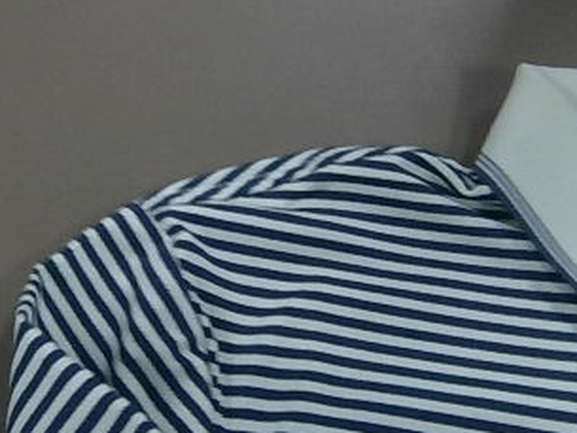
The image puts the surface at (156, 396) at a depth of 239 millimeters.
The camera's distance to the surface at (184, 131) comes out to 290 millimeters.
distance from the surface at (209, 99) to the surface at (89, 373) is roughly 110 millimeters
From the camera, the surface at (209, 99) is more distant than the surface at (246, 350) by 42 millimeters.
